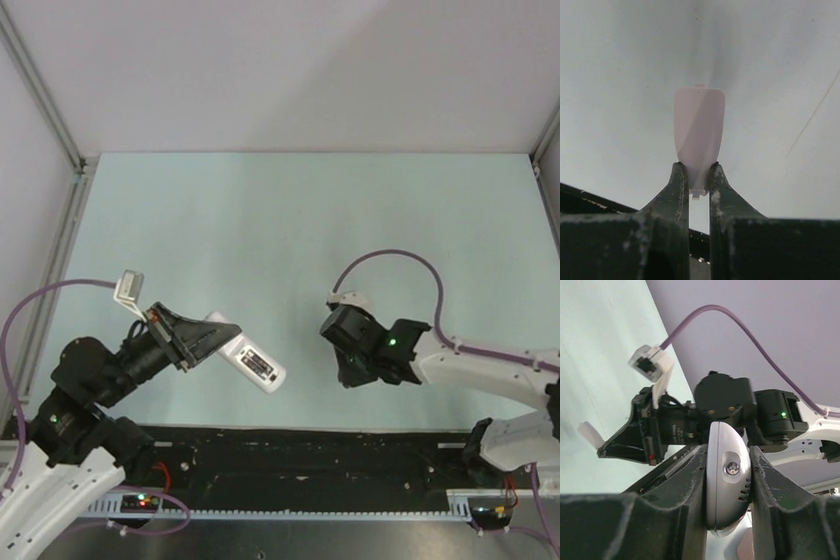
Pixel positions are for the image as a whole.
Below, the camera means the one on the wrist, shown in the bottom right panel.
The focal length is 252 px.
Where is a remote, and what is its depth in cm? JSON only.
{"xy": [727, 475], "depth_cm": 10.0}
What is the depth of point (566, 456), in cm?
36.5
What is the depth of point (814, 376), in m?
0.789
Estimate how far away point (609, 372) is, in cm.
50.6
